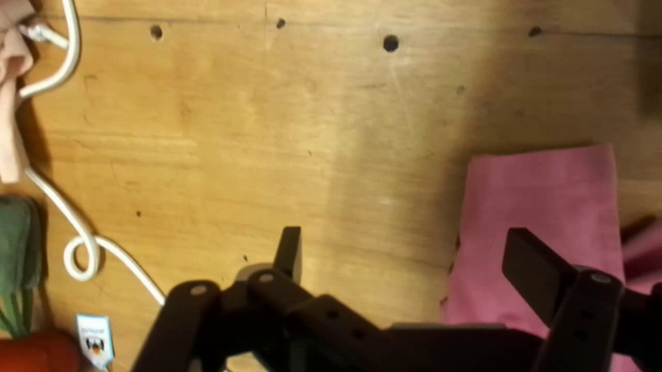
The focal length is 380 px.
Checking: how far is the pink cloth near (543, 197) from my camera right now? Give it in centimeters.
20.1 centimeters
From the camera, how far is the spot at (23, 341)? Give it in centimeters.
31.0 centimeters
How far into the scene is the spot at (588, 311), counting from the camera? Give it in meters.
0.092 meters
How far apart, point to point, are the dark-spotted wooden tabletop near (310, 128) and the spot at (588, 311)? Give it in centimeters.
18.7 centimeters
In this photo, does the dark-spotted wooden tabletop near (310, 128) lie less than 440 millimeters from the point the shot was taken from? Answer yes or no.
yes
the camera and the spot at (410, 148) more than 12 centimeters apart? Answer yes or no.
yes
